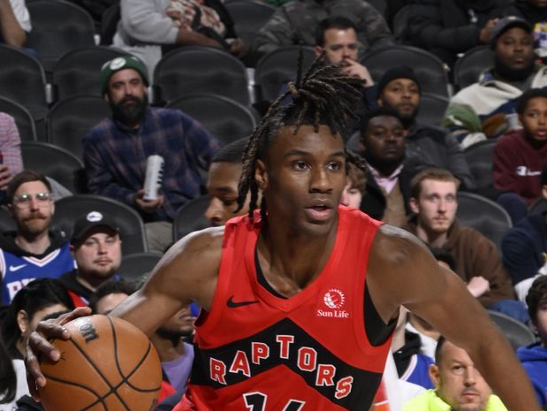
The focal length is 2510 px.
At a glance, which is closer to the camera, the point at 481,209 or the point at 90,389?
the point at 90,389

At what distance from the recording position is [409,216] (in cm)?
1508

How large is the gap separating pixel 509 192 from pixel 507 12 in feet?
12.7

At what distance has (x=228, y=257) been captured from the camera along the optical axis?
6.71 m

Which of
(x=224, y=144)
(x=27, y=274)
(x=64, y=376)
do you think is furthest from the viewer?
(x=224, y=144)

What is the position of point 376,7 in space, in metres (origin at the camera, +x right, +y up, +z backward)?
(0.88, 1.69, -21.44)

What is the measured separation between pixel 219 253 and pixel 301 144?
414mm

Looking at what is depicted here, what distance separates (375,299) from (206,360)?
1.60ft

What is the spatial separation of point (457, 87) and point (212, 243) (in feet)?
42.3

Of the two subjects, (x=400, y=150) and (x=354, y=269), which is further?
(x=400, y=150)

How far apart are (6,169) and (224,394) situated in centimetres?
825

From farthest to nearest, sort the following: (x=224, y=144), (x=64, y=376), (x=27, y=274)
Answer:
(x=224, y=144), (x=27, y=274), (x=64, y=376)

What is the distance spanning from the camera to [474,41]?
19.9m

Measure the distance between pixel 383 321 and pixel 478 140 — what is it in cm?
1107

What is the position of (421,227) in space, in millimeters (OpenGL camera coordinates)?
(857, -128, -14493)

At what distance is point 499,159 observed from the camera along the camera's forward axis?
54.8 feet

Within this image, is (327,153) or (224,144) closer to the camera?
(327,153)

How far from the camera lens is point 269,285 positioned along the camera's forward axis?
6.62 m

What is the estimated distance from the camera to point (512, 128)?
17585 mm

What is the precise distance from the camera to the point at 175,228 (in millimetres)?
14616

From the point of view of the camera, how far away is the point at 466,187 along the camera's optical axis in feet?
53.7

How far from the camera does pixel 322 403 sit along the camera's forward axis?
661 centimetres

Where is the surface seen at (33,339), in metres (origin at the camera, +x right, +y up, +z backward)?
(-0.62, -0.35, -6.48)
